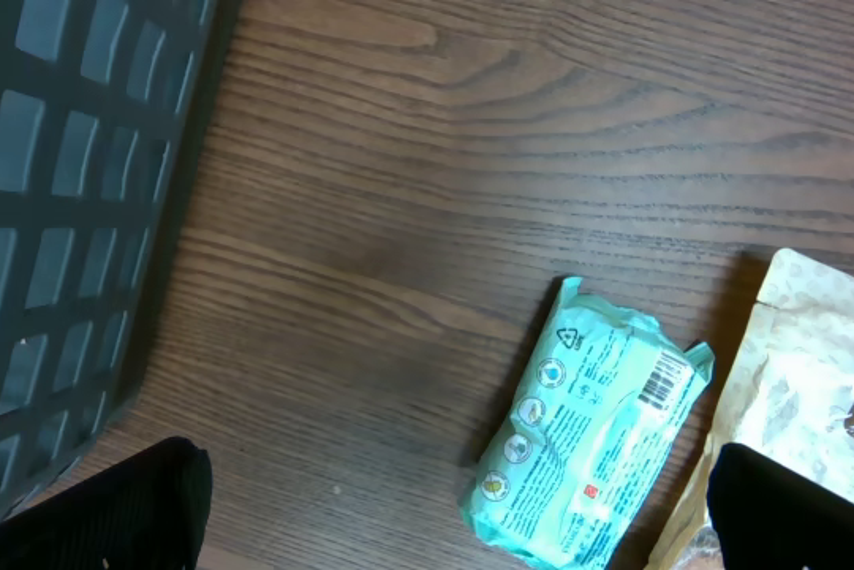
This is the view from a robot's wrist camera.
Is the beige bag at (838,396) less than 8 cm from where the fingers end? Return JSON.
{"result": false}

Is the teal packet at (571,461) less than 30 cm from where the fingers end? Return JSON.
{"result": true}

